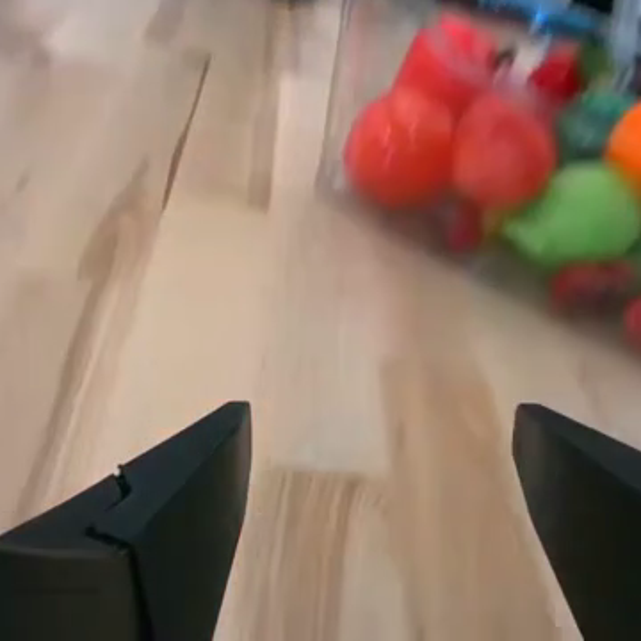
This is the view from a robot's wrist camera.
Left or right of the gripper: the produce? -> right
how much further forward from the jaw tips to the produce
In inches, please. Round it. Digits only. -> 6
